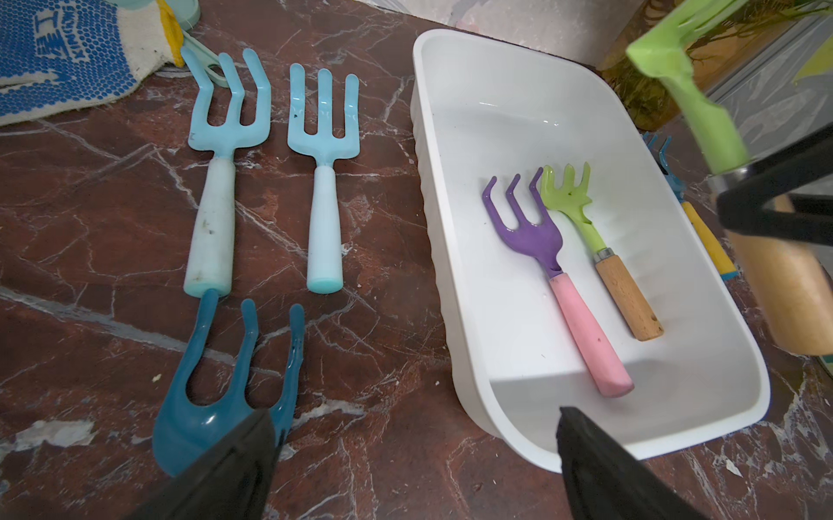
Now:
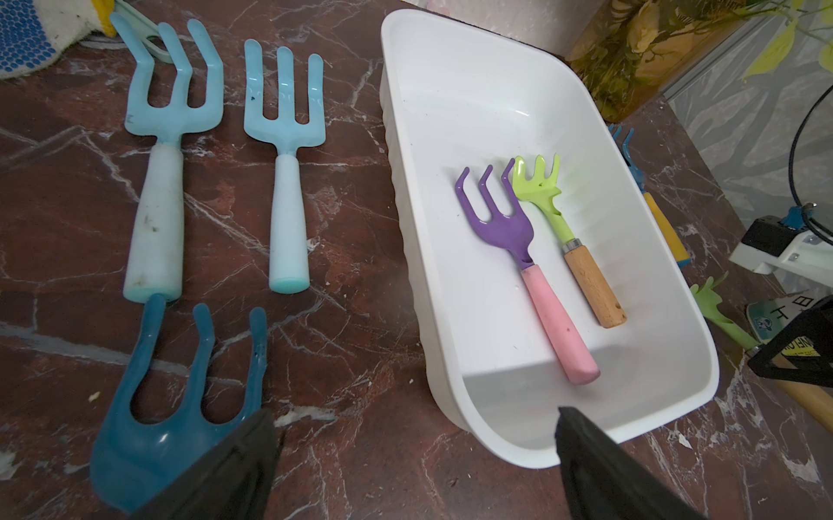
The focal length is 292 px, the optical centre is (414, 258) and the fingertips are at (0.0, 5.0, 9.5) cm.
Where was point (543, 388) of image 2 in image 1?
[572, 399]
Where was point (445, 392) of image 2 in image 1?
[471, 392]
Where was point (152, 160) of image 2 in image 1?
[209, 172]
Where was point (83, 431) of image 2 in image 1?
[147, 408]
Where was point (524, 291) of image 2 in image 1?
[552, 300]
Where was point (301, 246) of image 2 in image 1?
[336, 250]
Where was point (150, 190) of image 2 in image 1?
[207, 198]
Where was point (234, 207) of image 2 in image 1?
[277, 214]
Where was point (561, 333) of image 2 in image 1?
[591, 343]
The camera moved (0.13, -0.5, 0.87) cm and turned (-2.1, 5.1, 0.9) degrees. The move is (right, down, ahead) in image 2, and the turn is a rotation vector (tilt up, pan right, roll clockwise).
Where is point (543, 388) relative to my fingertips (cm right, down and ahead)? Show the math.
In image 1: (572, 399)
Lens distortion: small
Without the rotation = (572, 399) rotated by (2.1, -5.1, -0.9) degrees = (540, 378)
Parallax in y = 378 - 388 = -10 px
Pixels from centre = 378 - 258 = 120 px
Depth = (focal length * move down - pixels from centre * move ahead) / parallax = (292 * (-0.5) - 120 * 0.87) / (-10) = (-146 - 104.4) / (-10) = -250.4 / (-10) = 25.0 cm
Right of the camera: about 11.1 cm
Down from the camera: about 10.5 cm
Offset = (right, down, depth) - fingertips = (11.1, 10.5, 25.0) - (0.0, 5.0, 9.5) = (11.1, 5.5, 15.5) cm
Between the fingers? no
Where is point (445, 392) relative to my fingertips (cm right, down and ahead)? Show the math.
In image 1: (471, 392)
Lens distortion: small
Without the rotation = (471, 392) rotated by (2.1, -5.1, -0.9) degrees = (446, 377)
Parallax in y = 377 - 392 = -15 px
Pixels from centre = 377 - 258 = 119 px
Depth = (focal length * move down - pixels from centre * move ahead) / parallax = (292 * (-0.5) - 119 * 0.87) / (-15) = (-146 - 103.53) / (-15) = -249.53 / (-15) = 16.6 cm
Right of the camera: about 1.8 cm
Down from the camera: about 7.2 cm
Offset = (right, down, depth) - fingertips = (1.8, 7.2, 16.6) - (0.0, 5.0, 9.5) = (1.8, 2.2, 7.1) cm
Between the fingers? no
